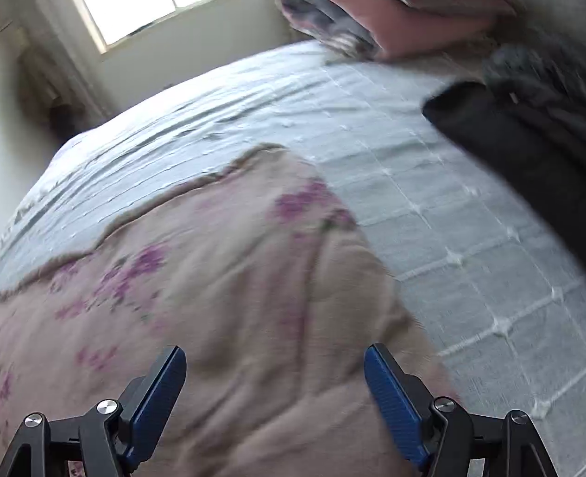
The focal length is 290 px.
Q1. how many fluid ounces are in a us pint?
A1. there are 16 us fluid ounces in a us pint.

Q2. From the viewpoint of this shot, is the point at (285, 372) under 24 centimetres away?
A2. Yep

Q3. Which has the larger depth value, the point at (255, 382) or the point at (507, 304)?
A3. point at (507, 304)

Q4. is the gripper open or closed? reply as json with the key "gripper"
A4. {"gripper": "open"}

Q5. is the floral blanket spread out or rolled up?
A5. spread out

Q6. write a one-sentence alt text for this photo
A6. a gripper with blue pads hovers over a bed with a beige and purple floral blanket on a grey patterned cover.

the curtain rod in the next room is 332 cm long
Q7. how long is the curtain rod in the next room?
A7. 332 cm

